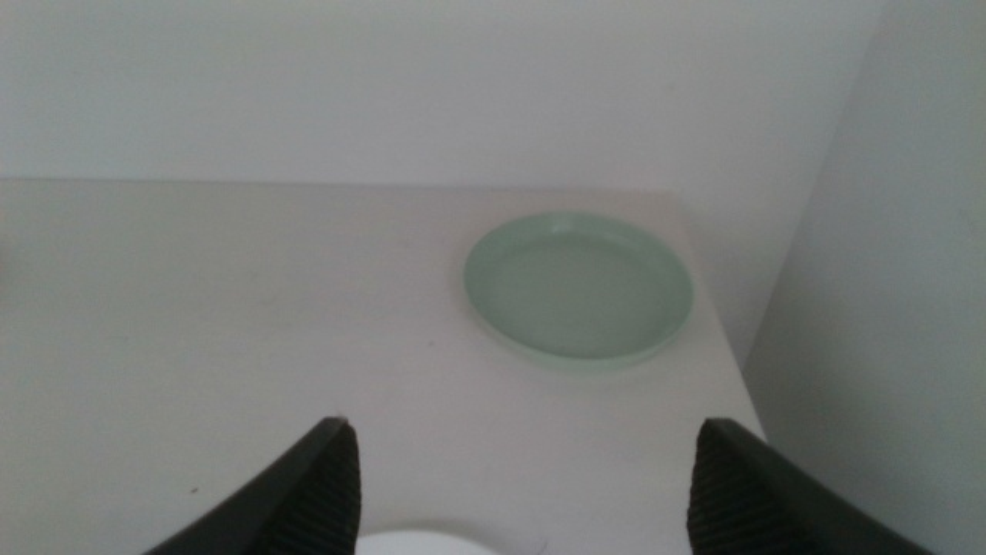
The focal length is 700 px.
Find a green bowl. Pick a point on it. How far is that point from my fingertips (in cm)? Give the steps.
Where the fingertips would meet: at (532, 461), depth ≈ 11.9 cm
Green bowl: at (581, 289), depth ≈ 58.6 cm
Ahead = object depth - fingertip depth = 58.6 - 11.9 = 46.7 cm
Right of the fingertips ≈ 6.8 cm
Down from the fingertips ≈ -2.0 cm
Distance = sqrt(ahead^2 + right^2 + down^2) = sqrt(46.7^2 + 6.8^2 + (-2.0)^2) = 47.2 cm
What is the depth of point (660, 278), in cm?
59.9
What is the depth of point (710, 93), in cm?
65.1
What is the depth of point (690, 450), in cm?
47.2
